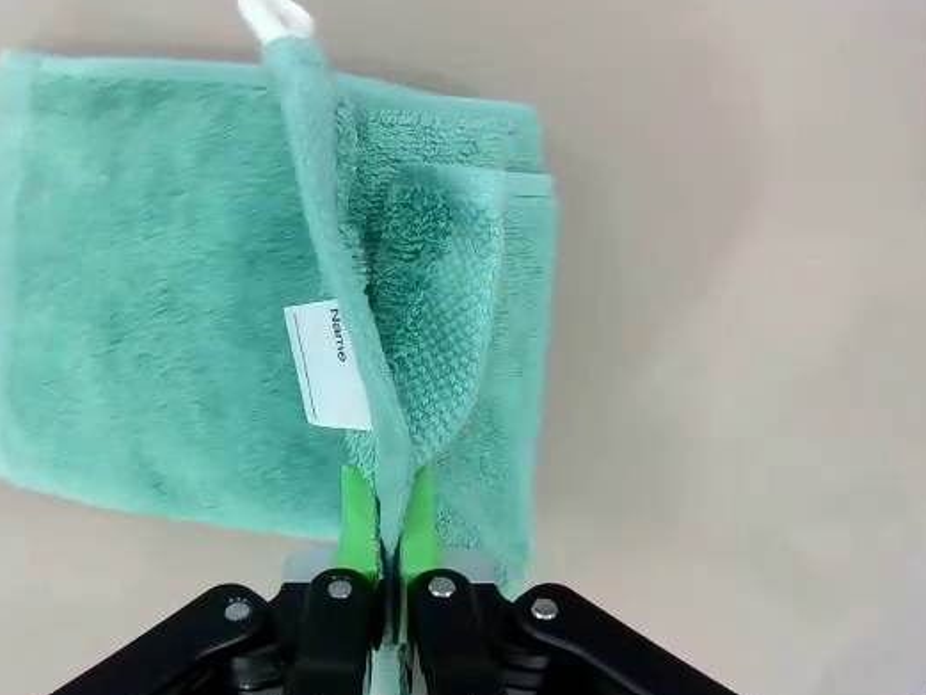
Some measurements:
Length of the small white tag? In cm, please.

2.7 centimeters

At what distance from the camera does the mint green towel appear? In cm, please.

22.3 centimeters

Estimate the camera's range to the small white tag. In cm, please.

13.8 centimeters

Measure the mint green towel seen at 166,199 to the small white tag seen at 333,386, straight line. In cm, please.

12.3 centimeters

